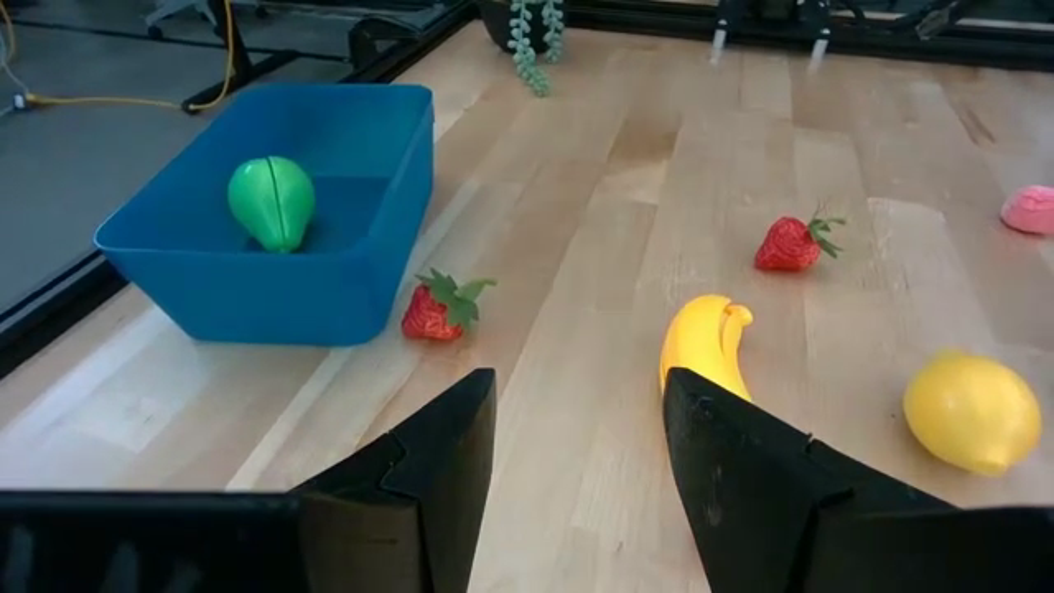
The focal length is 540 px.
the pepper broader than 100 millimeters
No
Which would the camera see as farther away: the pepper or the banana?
The pepper
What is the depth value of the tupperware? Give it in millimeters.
227 millimeters
